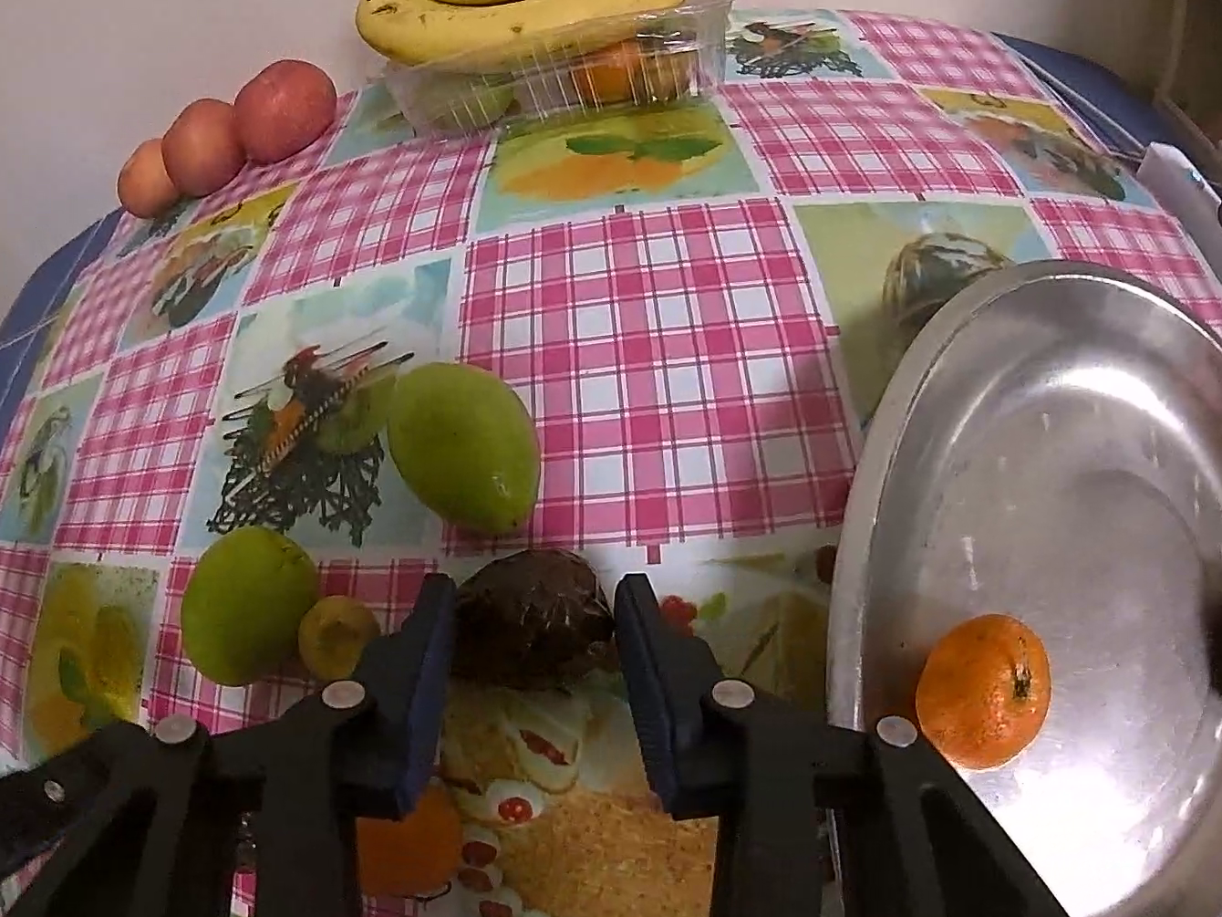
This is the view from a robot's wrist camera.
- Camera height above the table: 5.8 in.
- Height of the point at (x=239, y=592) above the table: 1.3 in.
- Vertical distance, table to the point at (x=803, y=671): 0.0 in.
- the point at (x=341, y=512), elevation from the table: 0.0 in.
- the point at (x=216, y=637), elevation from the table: 1.3 in.
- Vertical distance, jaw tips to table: 0.7 in.
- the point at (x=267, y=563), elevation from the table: 1.2 in.
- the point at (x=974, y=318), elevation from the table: 1.1 in.
